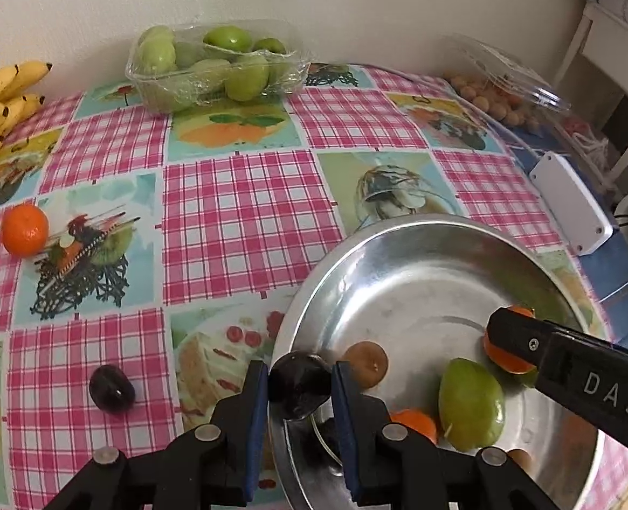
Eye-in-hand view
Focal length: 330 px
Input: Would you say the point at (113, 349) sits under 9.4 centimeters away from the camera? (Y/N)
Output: N
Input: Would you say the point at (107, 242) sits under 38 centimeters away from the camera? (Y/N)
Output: Y
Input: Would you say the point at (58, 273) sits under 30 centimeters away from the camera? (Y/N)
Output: Y
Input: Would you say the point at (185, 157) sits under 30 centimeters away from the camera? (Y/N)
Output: Y
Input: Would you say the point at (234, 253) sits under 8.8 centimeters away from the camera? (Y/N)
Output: N
